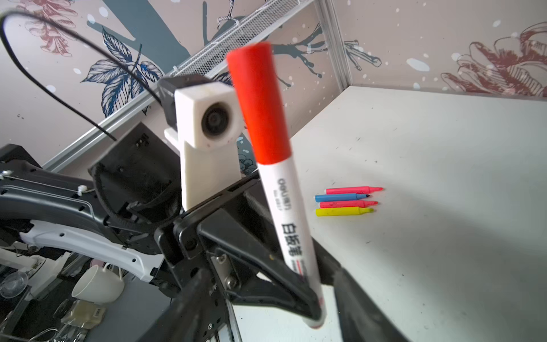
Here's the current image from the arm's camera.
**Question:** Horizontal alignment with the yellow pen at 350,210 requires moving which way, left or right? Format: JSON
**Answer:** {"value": "right"}

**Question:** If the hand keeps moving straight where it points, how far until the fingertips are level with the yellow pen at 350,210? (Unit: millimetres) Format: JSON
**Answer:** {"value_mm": 258}

